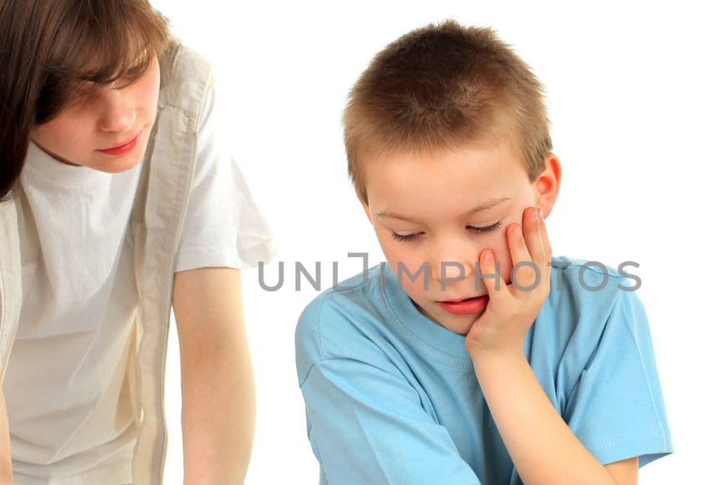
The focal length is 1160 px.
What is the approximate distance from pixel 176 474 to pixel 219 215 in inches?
51.4

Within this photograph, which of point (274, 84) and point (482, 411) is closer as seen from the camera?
point (482, 411)

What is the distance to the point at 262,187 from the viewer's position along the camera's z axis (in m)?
2.47

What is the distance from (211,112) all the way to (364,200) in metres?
0.36

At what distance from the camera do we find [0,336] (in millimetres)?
1276

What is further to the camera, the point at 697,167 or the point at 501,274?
the point at 697,167

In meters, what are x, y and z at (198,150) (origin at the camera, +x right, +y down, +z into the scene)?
(-0.20, -0.11, 1.42)

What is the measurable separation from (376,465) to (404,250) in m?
0.20

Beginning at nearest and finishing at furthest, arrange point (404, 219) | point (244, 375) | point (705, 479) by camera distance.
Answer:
point (404, 219) → point (244, 375) → point (705, 479)

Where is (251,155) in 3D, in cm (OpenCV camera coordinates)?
(-24, -18, 249)

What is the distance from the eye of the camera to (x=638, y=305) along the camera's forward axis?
47.3 inches

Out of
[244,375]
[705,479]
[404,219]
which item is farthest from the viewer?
[705,479]

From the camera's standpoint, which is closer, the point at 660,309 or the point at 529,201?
the point at 529,201

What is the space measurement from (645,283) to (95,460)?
1376mm

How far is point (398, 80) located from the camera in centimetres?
114

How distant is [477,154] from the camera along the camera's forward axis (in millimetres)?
1065

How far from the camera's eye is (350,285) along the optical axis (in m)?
1.23

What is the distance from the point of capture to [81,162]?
1.25m

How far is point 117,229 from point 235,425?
28 cm

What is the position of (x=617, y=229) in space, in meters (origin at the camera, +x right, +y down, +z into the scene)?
(0.55, -0.03, 2.49)

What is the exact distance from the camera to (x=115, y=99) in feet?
3.89

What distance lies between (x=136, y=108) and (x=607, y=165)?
1511 millimetres

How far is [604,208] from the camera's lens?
249cm
